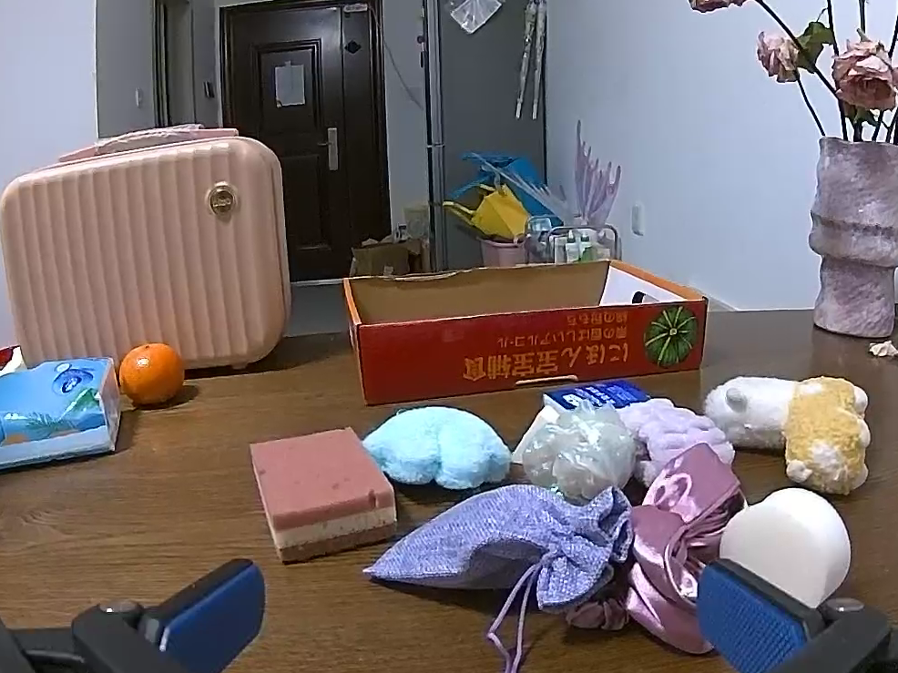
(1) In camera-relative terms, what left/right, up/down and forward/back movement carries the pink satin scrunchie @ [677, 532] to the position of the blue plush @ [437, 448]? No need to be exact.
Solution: left by 113 mm, up by 28 mm, forward by 134 mm
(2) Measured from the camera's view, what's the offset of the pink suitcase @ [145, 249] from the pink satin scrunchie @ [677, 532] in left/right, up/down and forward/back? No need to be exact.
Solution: left by 418 mm, up by 206 mm, forward by 317 mm
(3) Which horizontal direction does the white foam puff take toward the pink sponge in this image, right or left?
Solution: left
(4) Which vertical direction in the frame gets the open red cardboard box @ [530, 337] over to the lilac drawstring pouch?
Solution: down
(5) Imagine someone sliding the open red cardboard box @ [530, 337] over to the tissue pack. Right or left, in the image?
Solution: left
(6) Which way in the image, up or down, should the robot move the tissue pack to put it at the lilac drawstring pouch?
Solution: down
